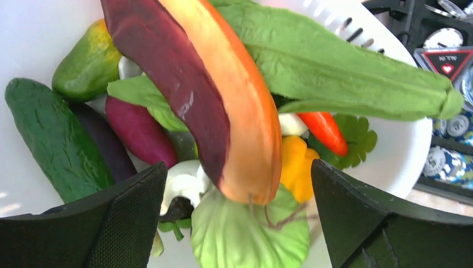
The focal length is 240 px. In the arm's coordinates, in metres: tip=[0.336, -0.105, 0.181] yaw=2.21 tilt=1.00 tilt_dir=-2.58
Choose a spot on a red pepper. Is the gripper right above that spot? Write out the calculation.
Red pepper: at (319, 121)
Spot straight below the gripper: (238, 165)
Error right in the image ≈ 0.089 m
Error up in the image ≈ 0.043 m
Image right, in the arm's axes = (cos(yaw), sin(yaw)) = (cos(2.21), sin(2.21)) = (-0.597, 0.803)
Image up, in the arm's axes = (-sin(yaw), cos(yaw)) = (-0.803, -0.597)
Move = error right * image right + error up * image up = 0.089 * (-0.597, 0.803) + 0.043 * (-0.803, -0.597) = (-0.088, 0.046) m
Goal = tip + move = (0.336, -0.105) + (-0.088, 0.046) = (0.248, -0.059) m
Length of the move = sqrt((-0.088)^2 + 0.046^2) = 0.099 m
Lined up (within 0.02 m)? 0.099 >= 0.02, so no
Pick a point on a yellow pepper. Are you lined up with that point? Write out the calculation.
Yellow pepper: at (299, 156)
Spot straight below the gripper: (238, 165)
Error right in the image ≈ 0.075 m
Error up in the image ≈ 0.009 m
Image right, in the arm's axes = (cos(yaw), sin(yaw)) = (cos(2.21), sin(2.21)) = (-0.597, 0.803)
Image up, in the arm's axes = (-sin(yaw), cos(yaw)) = (-0.803, -0.597)
Move = error right * image right + error up * image up = 0.075 * (-0.597, 0.803) + 0.009 * (-0.803, -0.597) = (-0.052, 0.055) m
Goal = tip + move = (0.336, -0.105) + (-0.052, 0.055) = (0.284, -0.050) m
Length of the move = sqrt((-0.052)^2 + 0.055^2) = 0.076 m
Lined up (within 0.02 m)? 0.076 >= 0.02, so no
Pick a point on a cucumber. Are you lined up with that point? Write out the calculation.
Cucumber: at (58, 140)
Spot straight below the gripper: (238, 165)
Error right in the image ≈ -0.147 m
Error up in the image ≈ 0.020 m
Image right, in the arm's axes = (cos(yaw), sin(yaw)) = (cos(2.21), sin(2.21)) = (-0.597, 0.803)
Image up, in the arm's axes = (-sin(yaw), cos(yaw)) = (-0.803, -0.597)
Move = error right * image right + error up * image up = -0.147 * (-0.597, 0.803) + 0.020 * (-0.803, -0.597) = (0.072, -0.130) m
Goal = tip + move = (0.336, -0.105) + (0.072, -0.130) = (0.408, -0.235) m
Length of the move = sqrt(0.072^2 + (-0.130)^2) = 0.149 m
Lined up (within 0.02 m)? 0.149 >= 0.02, so no
